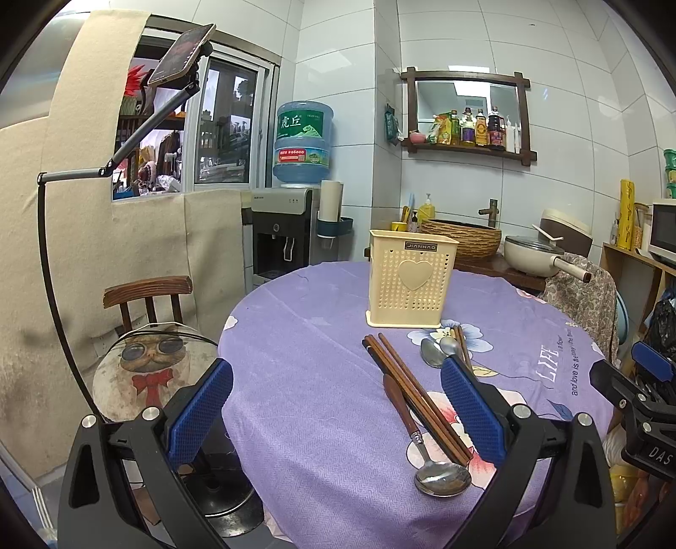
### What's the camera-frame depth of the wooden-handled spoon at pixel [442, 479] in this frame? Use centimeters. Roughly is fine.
15 cm.

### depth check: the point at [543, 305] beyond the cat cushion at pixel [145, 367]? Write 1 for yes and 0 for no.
1

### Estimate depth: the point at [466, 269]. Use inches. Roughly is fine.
36 in.

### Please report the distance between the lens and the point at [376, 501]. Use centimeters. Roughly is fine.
15 cm.

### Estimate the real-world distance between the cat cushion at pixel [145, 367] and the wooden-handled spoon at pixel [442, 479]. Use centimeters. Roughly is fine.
54 cm.

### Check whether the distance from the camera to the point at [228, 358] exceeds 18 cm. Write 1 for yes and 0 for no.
1

